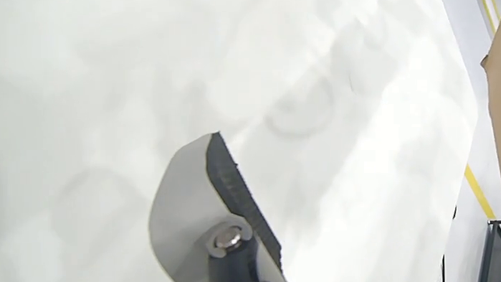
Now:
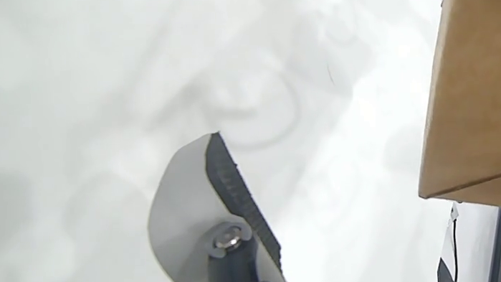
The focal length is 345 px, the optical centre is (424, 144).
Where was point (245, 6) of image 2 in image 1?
[283, 13]
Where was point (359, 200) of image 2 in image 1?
[371, 205]
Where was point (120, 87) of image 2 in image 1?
[171, 79]
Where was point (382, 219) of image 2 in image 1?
[390, 226]
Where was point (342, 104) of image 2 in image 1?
[360, 112]
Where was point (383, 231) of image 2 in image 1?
[391, 237]
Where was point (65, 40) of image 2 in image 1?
[126, 31]
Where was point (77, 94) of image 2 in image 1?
[133, 82]
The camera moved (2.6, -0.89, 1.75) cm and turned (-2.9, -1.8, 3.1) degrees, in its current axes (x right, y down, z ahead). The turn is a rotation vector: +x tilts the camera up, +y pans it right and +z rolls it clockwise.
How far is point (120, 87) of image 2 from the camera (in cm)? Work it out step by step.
In image 1: (171, 79)
Lens distortion: too large to triangulate
Depth by eye ~ 19.0 cm
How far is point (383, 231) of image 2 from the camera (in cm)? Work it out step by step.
In image 1: (391, 237)
Lens distortion: small
Without the rotation = (391, 237) rotated by (2.9, 1.8, -3.1) degrees = (407, 220)
Parallax in x = 407 - 383 = 24 px
Pixels from centre = 407 - 424 = -17 px
Depth = (focal length * move right - pixels from centre * move ahead) / parallax = (345 * 2.6 - (-17) * 1.75) / 24 = (897 - (-29.75)) / 24 = 926.75 / 24 = 38.6 cm
